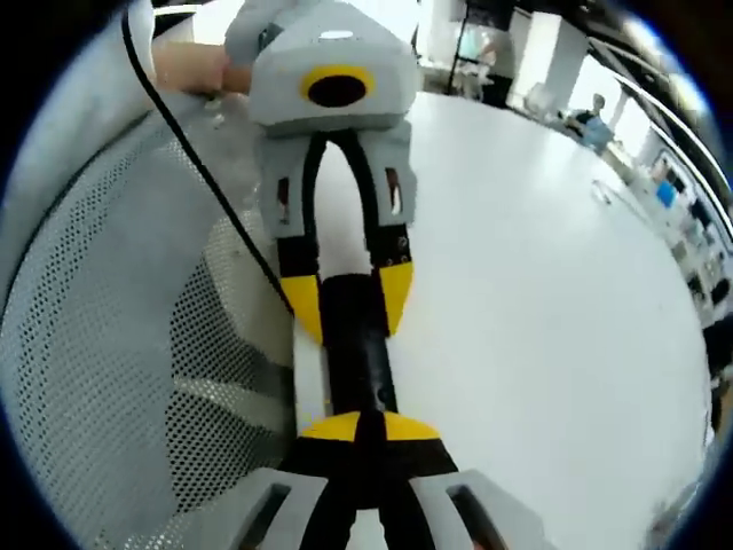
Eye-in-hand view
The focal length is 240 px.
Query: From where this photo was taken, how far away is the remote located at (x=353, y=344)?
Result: roughly 14.3 cm
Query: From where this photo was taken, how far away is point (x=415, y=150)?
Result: roughly 29.4 cm
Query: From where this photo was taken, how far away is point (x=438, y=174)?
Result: roughly 26.4 cm
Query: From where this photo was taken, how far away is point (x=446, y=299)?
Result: roughly 17.8 cm
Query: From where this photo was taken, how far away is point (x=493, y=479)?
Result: roughly 11.0 cm
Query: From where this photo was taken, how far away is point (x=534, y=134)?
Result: roughly 44.6 cm
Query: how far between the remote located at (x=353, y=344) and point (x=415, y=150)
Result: roughly 29.0 cm
